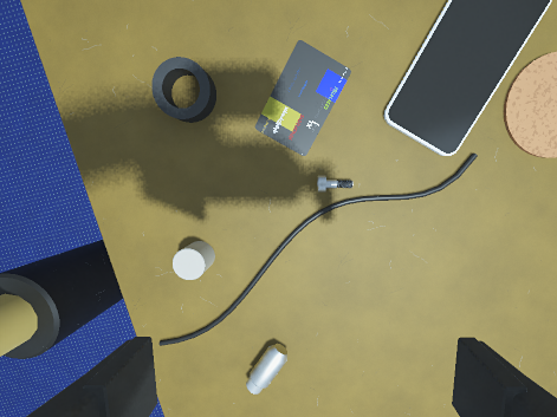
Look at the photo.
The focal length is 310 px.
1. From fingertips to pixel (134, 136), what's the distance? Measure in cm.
about 27.5 cm
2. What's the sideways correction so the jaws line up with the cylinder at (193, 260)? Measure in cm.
left: 9.9 cm
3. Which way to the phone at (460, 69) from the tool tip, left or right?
right
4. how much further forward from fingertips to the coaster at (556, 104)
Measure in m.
about 0.193 m
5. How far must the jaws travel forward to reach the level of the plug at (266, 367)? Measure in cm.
about 17.8 cm
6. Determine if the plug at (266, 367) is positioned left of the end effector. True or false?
true
